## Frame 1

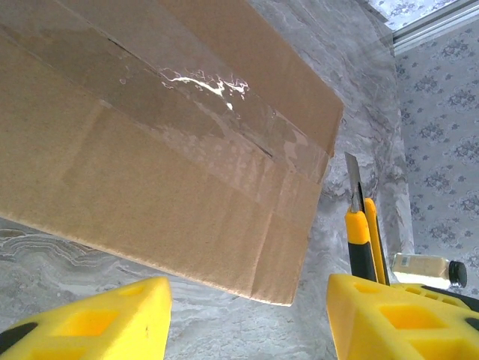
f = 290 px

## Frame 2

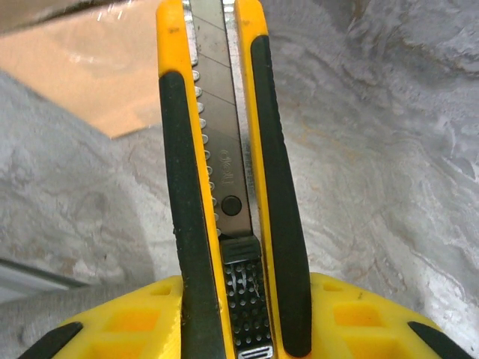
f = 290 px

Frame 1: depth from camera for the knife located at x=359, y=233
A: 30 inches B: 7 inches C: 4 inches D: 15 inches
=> B
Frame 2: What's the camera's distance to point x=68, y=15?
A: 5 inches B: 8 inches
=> A
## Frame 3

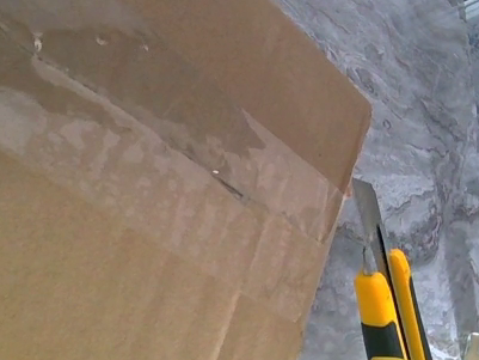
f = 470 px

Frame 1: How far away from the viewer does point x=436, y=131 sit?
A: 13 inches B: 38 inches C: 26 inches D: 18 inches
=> C
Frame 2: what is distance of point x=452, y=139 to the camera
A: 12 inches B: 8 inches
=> A
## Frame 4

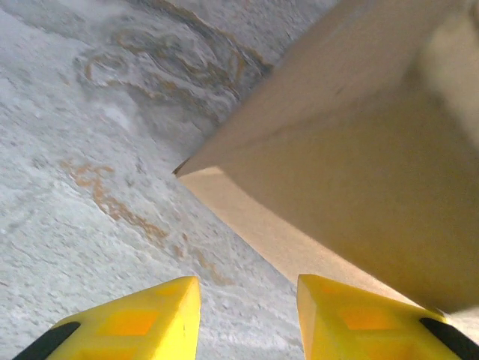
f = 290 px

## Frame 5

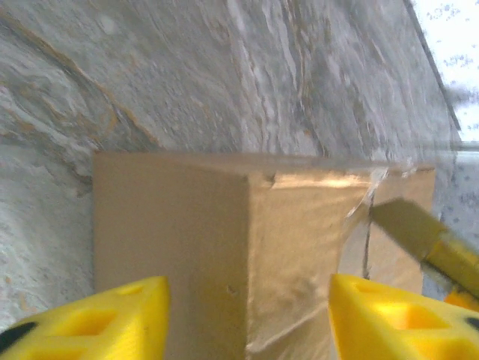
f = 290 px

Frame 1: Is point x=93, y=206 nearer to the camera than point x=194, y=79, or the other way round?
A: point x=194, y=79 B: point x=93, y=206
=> B
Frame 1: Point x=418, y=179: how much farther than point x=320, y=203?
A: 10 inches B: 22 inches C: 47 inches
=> A
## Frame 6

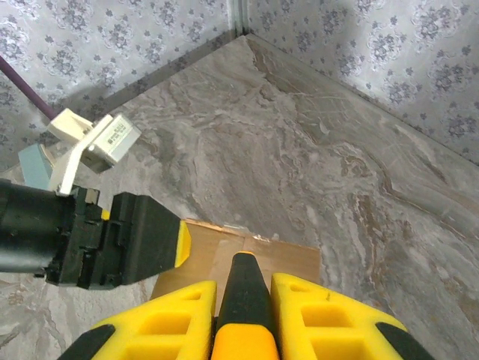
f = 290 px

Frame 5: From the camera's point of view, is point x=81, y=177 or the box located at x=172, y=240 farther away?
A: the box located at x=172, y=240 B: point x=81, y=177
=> B
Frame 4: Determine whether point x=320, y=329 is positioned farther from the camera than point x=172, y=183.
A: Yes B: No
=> B
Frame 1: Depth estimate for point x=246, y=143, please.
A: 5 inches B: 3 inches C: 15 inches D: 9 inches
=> A
